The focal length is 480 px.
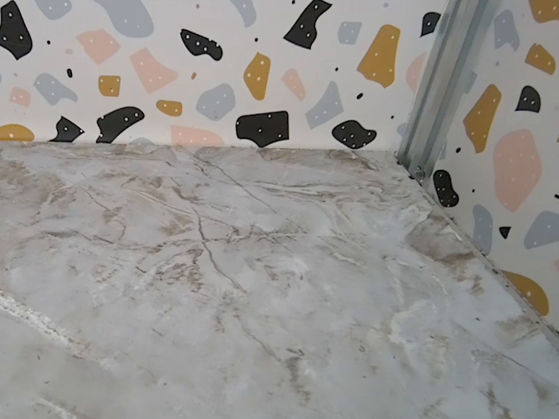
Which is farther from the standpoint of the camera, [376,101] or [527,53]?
[376,101]

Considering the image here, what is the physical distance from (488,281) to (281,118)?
0.833 ft

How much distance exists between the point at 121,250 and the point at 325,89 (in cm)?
29.0

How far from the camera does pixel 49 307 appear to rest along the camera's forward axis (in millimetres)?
256

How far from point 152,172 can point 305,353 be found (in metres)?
0.217

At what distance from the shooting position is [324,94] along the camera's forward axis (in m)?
0.522

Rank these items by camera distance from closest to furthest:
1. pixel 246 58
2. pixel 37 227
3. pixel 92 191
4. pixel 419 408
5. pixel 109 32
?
pixel 419 408
pixel 37 227
pixel 92 191
pixel 109 32
pixel 246 58

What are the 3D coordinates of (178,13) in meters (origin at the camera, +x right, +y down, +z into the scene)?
(-0.095, -0.165, 0.448)

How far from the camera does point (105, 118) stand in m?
0.470

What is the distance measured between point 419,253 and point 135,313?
0.712ft

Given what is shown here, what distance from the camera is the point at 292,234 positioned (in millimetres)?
366

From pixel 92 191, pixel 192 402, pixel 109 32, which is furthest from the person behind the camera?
pixel 109 32

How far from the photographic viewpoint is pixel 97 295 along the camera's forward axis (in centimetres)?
27.2

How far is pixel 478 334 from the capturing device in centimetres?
31.2

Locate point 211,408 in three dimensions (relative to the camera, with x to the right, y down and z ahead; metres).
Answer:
(-0.034, 0.092, 0.224)

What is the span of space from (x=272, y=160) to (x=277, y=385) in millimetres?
253

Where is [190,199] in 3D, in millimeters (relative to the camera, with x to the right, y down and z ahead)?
(-74, -6, 382)

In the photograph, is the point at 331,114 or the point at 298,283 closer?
the point at 298,283

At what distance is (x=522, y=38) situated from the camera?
0.465m

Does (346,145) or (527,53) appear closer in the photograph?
(527,53)

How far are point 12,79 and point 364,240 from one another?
348 mm

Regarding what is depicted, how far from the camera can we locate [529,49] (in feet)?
1.497

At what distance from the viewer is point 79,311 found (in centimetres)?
25.8
